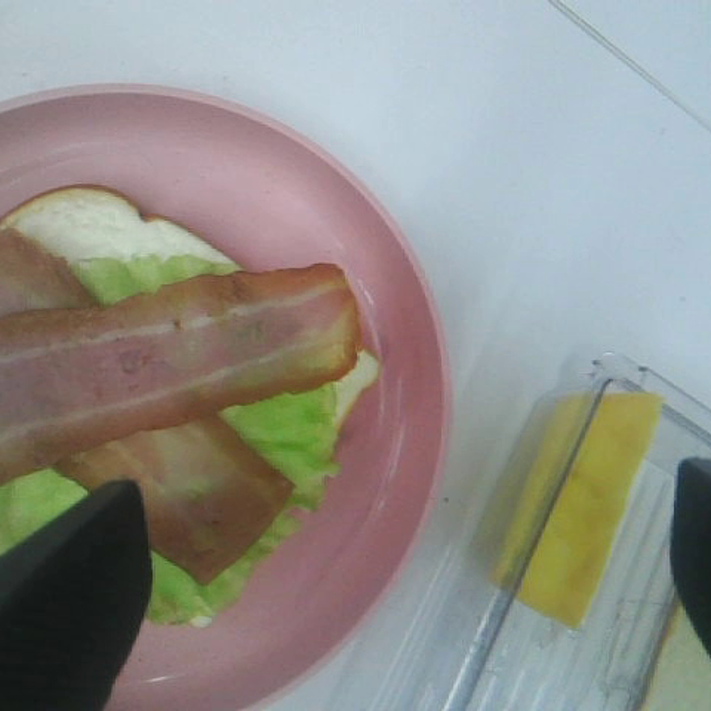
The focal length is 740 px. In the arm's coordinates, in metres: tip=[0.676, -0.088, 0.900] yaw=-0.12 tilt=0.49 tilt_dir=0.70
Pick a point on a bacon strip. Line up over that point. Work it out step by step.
Bacon strip: at (31, 388)
Where the gripper would land: (252, 413)
Error right in the picture: about -0.065 m
Error up in the picture: about 0.011 m
Picture right, in the arm's axes = (cos(yaw), sin(yaw)) = (cos(-0.12), sin(-0.12)) = (0.993, -0.120)
Picture up, in the arm's axes = (-sin(yaw), cos(yaw)) = (0.120, 0.993)
Move = error right * picture right + error up * picture up = -0.065 * (0.993, -0.120) + 0.011 * (0.120, 0.993) = (-0.063, 0.019) m
Goal = tip + move = (0.676, -0.088) + (-0.063, 0.019) = (0.613, -0.069) m
Length of the move = sqrt((-0.063)^2 + 0.019^2) = 0.066 m
Lined up before moving (within 0.02 m)? 0.066 >= 0.02, so no
